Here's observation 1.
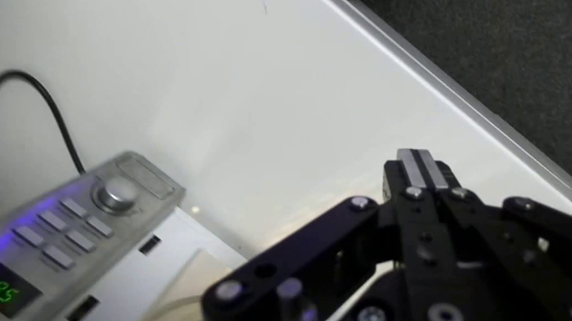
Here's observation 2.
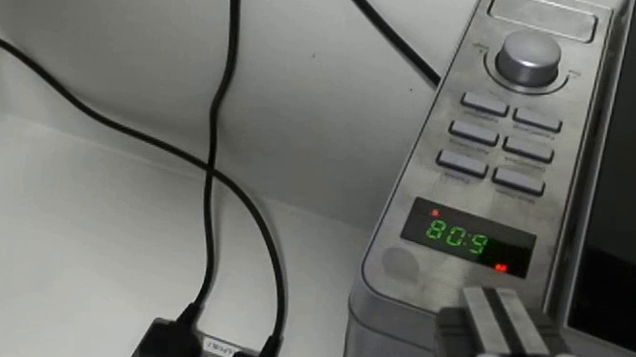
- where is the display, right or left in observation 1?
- Left
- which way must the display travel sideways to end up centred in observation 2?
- Left
